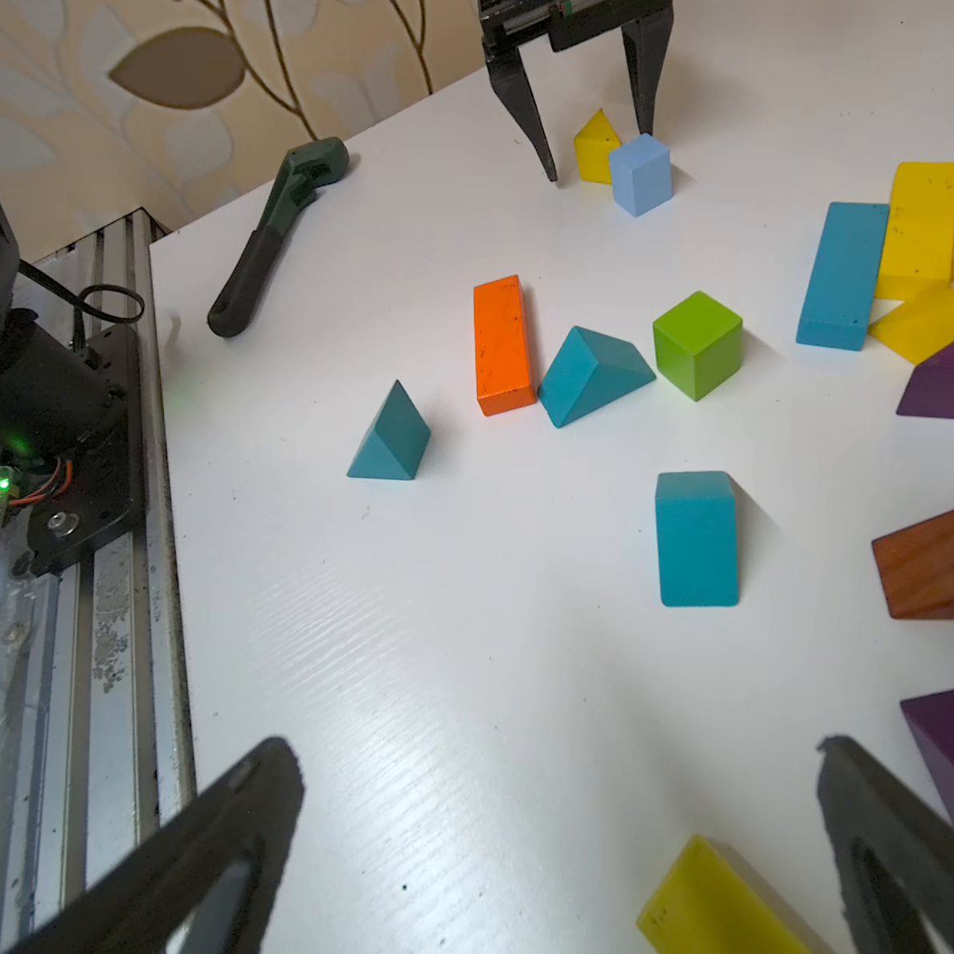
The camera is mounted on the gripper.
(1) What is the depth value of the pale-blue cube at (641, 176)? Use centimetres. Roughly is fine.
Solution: That's 34 centimetres.
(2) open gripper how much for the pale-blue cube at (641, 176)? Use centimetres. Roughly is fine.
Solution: Looks like 4 centimetres.
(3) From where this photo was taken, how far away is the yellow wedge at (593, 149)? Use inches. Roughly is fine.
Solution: 14 inches, roughly.
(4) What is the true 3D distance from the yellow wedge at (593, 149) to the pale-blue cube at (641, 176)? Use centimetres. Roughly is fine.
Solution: 5 centimetres or so.
